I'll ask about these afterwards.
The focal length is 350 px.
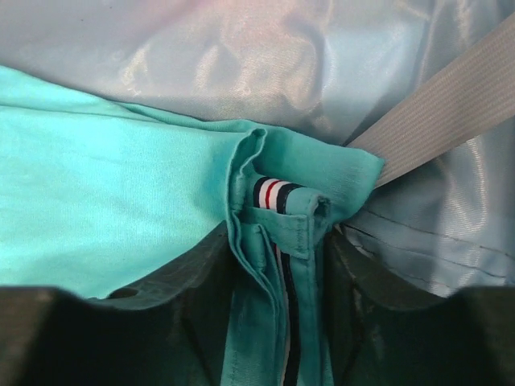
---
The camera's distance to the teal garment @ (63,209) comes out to 6 in.
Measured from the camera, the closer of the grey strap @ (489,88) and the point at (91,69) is the grey strap @ (489,88).
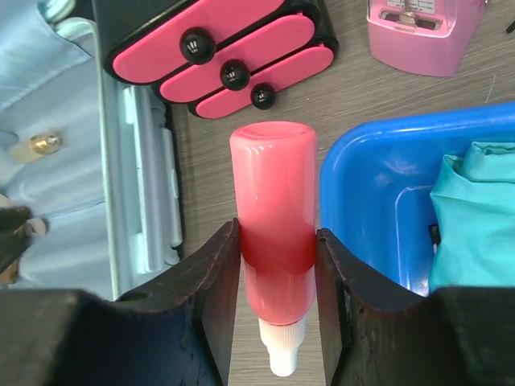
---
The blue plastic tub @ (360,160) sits 10 in from the camera.
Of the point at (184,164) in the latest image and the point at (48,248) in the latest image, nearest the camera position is the point at (184,164) in the latest image.
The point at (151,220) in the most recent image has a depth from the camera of 16 in.
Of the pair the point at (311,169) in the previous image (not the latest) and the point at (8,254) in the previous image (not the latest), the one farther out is the point at (8,254) in the previous image (not the latest).
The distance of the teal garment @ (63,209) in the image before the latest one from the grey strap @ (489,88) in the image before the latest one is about 7 in.
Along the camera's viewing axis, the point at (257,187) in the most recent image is 5 in out.
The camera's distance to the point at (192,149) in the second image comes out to 19 in.
